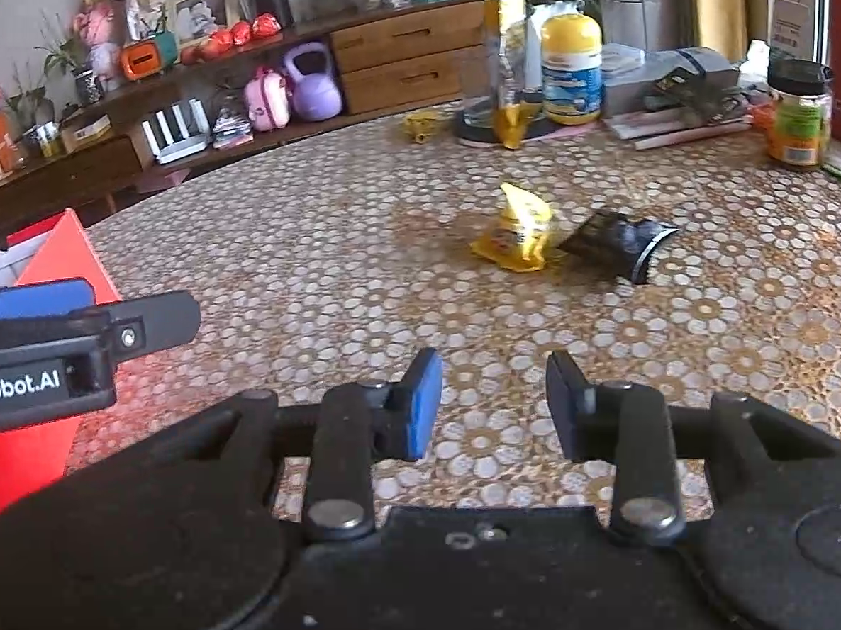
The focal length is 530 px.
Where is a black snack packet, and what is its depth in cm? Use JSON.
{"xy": [616, 242], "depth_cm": 31.7}
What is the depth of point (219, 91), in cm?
169.7
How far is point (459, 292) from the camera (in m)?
0.34
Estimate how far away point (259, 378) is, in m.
0.30
